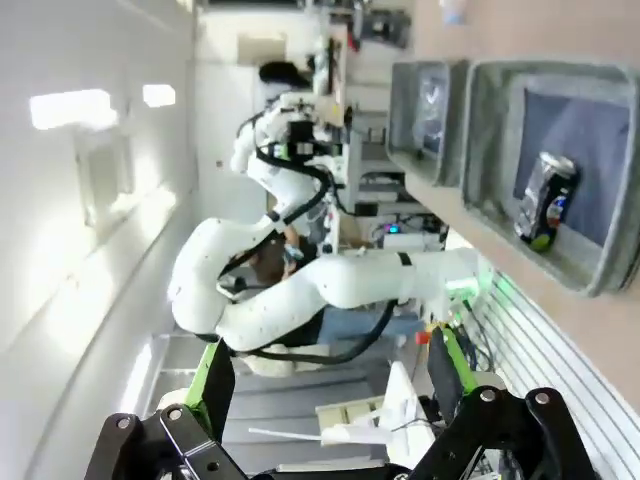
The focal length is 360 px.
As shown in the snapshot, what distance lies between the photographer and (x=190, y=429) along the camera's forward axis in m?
0.09

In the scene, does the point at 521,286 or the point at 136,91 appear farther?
the point at 136,91

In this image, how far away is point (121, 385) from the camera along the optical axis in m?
2.56

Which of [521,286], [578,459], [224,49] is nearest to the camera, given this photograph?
[578,459]

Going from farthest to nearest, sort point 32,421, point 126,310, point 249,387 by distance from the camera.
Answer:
1. point 249,387
2. point 126,310
3. point 32,421

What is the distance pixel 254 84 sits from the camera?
5.12 metres

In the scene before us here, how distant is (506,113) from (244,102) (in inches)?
210.53

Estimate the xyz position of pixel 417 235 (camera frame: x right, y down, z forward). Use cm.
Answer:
(73.4, -10.0, 264.3)

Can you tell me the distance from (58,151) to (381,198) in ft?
7.04

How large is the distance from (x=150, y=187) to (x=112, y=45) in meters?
1.57

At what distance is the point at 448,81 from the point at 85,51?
2.73m

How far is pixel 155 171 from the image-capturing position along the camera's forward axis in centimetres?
370.2

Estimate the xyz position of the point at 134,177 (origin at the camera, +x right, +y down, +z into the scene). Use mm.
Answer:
(-1739, -677, 3136)

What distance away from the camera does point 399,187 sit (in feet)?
8.06

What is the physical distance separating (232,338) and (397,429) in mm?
558

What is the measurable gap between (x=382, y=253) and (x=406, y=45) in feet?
9.35

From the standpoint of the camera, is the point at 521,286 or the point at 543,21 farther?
the point at 521,286

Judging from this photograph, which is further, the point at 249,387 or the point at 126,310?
the point at 249,387

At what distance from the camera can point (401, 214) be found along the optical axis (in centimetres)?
251.1

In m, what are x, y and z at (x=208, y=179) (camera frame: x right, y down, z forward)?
(-1.720, -1.091, 5.522)

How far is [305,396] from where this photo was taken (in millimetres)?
3209

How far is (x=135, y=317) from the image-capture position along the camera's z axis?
3037mm

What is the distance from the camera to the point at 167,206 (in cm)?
413.6
